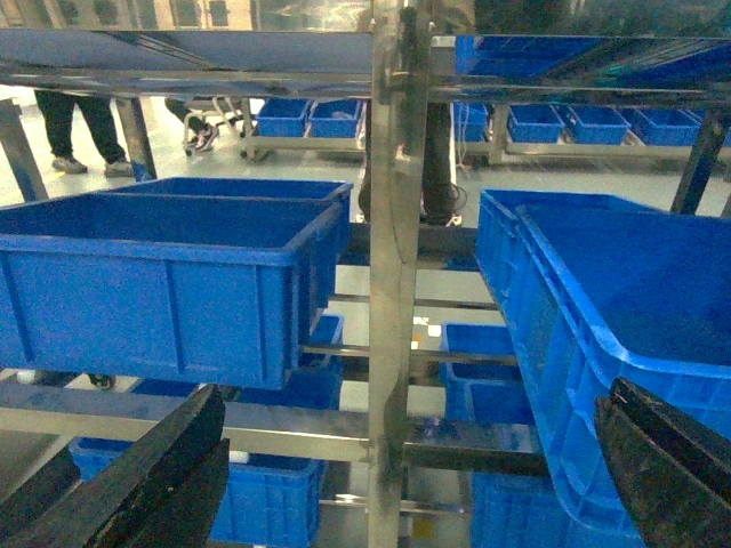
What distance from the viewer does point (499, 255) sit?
78.8 cm

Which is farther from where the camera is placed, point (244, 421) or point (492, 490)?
point (492, 490)

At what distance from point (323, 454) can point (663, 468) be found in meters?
0.461

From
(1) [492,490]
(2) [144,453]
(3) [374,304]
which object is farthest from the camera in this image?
(1) [492,490]

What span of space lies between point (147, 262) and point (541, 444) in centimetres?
46.0

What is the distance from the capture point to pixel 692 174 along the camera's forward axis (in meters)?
1.032

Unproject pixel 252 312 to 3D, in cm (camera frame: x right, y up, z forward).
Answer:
(-13.3, -2.9, 50.2)

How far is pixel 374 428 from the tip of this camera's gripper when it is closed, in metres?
0.398

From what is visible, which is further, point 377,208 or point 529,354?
point 529,354

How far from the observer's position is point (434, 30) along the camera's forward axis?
29.9 centimetres

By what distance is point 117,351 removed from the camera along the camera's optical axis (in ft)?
1.773

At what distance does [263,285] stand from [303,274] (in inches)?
3.10

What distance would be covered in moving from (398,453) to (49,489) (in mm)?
797

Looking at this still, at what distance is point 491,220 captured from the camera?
0.874 meters

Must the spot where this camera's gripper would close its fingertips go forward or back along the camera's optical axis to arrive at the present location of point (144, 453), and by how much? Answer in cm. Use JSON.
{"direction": "back", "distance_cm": 2.4}

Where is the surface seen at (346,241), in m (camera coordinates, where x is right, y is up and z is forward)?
(-0.071, 0.105, 1.109)

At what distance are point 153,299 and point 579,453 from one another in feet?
1.471

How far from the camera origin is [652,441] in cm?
8.5

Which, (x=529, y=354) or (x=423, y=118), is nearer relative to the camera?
(x=423, y=118)

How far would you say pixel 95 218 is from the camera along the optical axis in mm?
832

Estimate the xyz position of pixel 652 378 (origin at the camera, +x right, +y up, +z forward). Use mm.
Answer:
(185, -62, 309)

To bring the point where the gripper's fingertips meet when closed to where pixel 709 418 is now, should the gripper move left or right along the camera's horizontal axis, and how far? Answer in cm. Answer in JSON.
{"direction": "right", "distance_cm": 21.9}

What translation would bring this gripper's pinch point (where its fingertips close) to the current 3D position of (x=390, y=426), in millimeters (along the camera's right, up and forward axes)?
(5, -121, 371)

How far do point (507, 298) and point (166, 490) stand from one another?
2.197 feet

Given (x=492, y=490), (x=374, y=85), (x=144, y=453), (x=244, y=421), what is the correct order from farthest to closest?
(x=492, y=490) → (x=244, y=421) → (x=374, y=85) → (x=144, y=453)

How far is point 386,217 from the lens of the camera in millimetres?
360

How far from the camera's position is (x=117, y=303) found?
51.5cm
